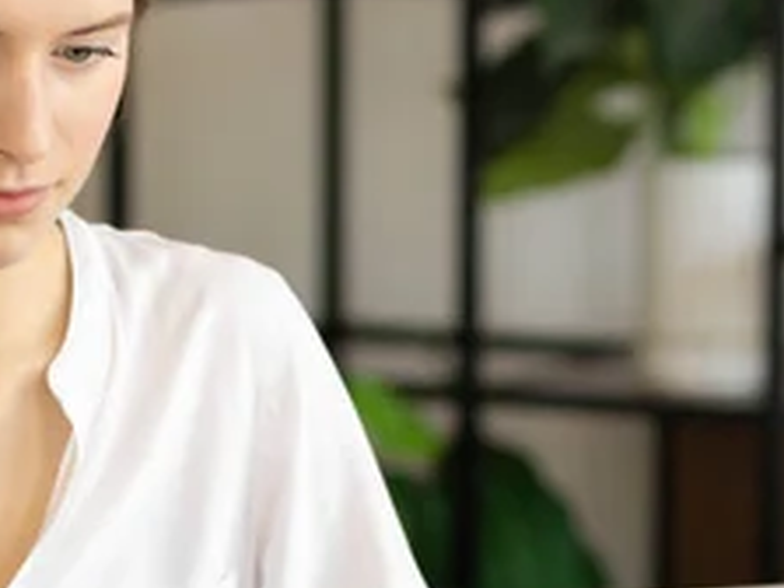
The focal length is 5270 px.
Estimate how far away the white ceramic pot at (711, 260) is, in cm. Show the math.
Edge pixels: (708, 156), (701, 393)
Physical size ≈ 23.4 cm
Size in pixels = √((708 − 701)² + (393 − 156)²) = 237 px
Distance from the camera = focal length × physical size ÷ size in pixels = 5270 × 23.4 ÷ 237 = 520.3 cm
